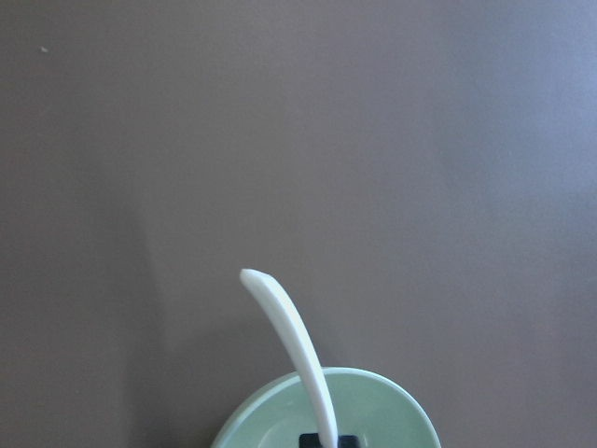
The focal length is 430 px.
**What's the spatial distance between the point at (x=307, y=231) and the bowl at pixel (x=391, y=411) in mm?**
121

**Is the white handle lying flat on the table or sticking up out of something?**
It is sticking up past the rim of a round container.

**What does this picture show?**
A pale green bowl or cup with a white spoon-like utensil in it sits on a plain dark grey-brown surface, partly cut off at the bottom of the view.

**camera distance: the bowl at pixel (x=391, y=411) less than the point at (x=560, y=154)? (Y/N)**
Y

**The point at (x=347, y=105) is how far from the camera in mm?**
302

**How much is the distance from the point at (x=270, y=389) to the point at (x=347, y=105) in mm?**
192

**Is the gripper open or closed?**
No gripper is clearly visible

